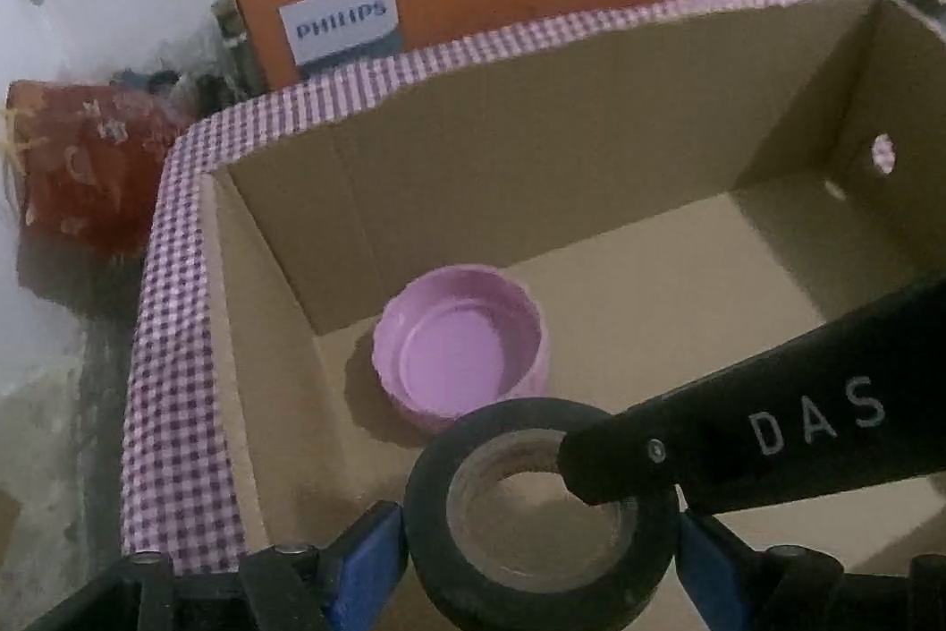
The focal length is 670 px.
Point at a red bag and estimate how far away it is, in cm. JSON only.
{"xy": [75, 166], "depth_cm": 69.4}
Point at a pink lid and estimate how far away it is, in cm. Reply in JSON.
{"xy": [460, 362], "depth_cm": 27.6}
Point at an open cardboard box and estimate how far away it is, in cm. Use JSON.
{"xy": [540, 157], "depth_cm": 27.1}
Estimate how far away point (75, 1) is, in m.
0.90
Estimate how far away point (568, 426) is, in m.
0.15
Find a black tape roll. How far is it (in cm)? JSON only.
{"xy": [540, 618], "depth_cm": 12.1}
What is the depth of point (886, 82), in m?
0.28
